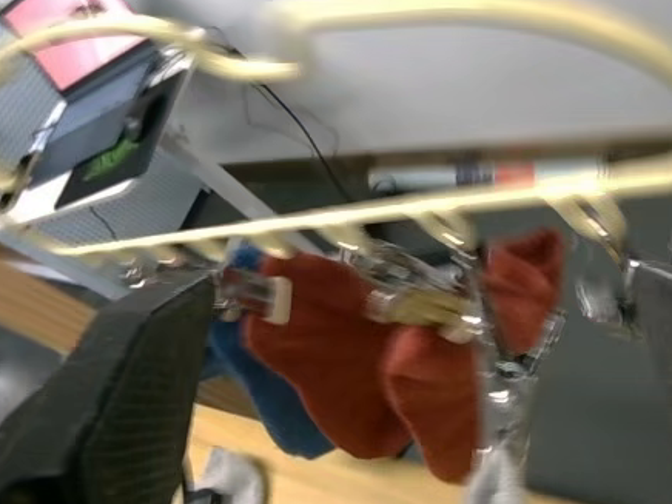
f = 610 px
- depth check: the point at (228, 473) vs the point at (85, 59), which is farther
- the point at (85, 59)
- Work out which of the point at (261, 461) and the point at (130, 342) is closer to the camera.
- the point at (130, 342)
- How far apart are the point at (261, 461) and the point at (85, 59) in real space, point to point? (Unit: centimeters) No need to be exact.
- 111 cm
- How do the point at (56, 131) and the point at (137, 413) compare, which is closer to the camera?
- the point at (137, 413)
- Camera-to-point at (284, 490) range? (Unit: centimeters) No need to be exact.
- 46 cm
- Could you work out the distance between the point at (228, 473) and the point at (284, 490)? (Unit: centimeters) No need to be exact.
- 5 cm
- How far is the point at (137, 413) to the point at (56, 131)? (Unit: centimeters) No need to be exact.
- 143 cm
